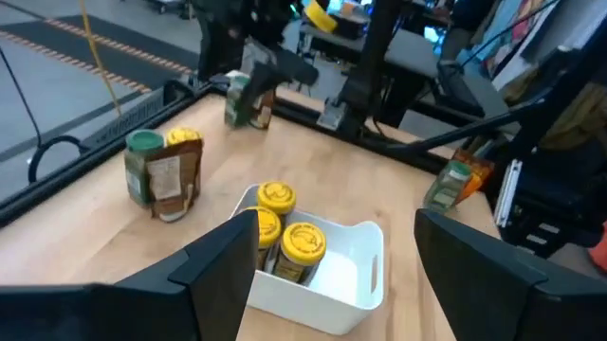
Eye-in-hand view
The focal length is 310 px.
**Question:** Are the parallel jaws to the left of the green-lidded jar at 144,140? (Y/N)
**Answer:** N

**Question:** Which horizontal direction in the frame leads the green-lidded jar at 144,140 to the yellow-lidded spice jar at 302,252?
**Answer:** right

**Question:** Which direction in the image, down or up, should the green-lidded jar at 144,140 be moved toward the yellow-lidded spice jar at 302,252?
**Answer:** down

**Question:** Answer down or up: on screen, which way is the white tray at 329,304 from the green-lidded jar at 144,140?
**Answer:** down

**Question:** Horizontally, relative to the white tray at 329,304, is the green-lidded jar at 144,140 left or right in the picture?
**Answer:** left

